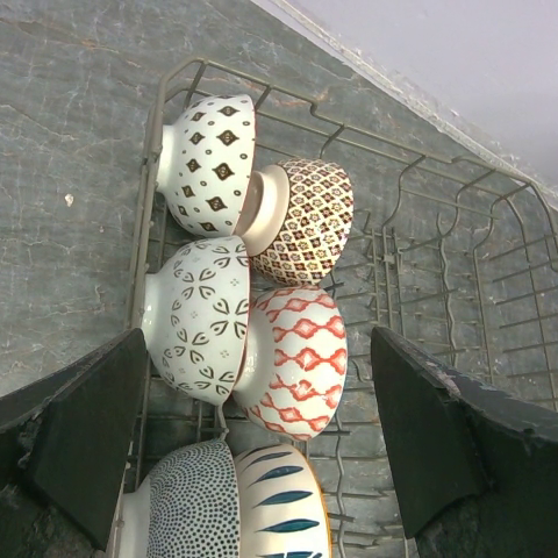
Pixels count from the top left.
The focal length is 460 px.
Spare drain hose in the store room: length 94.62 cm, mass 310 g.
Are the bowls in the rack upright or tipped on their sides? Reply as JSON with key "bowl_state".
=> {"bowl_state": "tipped on their sides"}
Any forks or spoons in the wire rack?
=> No, none visible
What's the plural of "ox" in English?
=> Oxen
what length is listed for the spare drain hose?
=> 94.62 cm
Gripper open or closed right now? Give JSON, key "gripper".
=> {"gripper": "open"}
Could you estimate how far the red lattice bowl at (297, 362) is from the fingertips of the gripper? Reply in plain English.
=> The gap is 5.7 inches.
